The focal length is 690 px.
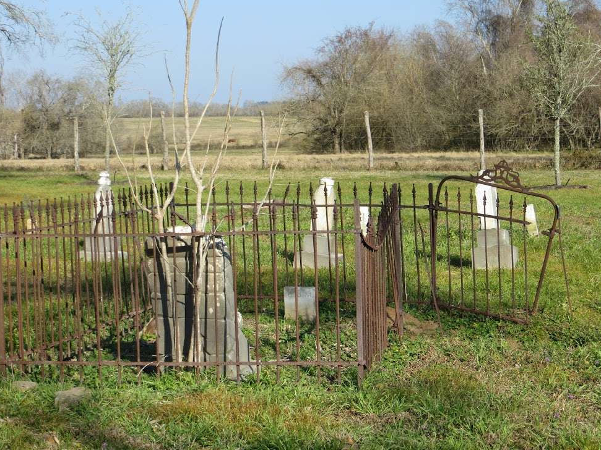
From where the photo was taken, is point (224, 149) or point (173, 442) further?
point (224, 149)

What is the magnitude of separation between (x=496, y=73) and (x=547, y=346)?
35778mm

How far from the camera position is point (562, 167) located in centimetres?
2407

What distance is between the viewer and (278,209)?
12.6 m

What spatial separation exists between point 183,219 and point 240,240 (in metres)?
5.56

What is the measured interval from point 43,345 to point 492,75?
3816cm

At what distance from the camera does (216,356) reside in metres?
4.68

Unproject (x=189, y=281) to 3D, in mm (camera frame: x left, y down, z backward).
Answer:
(732, 374, -4530)

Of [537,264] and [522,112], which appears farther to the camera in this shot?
[522,112]

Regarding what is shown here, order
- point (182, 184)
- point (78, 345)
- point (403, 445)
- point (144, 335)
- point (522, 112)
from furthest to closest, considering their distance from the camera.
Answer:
1. point (522, 112)
2. point (182, 184)
3. point (144, 335)
4. point (78, 345)
5. point (403, 445)

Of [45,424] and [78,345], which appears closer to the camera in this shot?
[45,424]

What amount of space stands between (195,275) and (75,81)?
36.1 m

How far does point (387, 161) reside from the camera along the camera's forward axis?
2777cm

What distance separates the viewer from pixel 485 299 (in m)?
6.95

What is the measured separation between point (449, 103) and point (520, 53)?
7.35 m

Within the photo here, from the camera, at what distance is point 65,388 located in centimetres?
457

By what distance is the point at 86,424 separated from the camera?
3.98m

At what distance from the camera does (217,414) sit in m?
4.03

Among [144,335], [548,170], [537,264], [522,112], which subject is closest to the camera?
[144,335]

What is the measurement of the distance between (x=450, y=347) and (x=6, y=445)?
3265 millimetres

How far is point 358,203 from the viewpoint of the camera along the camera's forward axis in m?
4.36

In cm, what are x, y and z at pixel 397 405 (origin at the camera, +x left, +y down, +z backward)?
(-59, 110, -418)

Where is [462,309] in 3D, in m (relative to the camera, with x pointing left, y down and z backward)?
(-1.52, 0.79, -6.43)
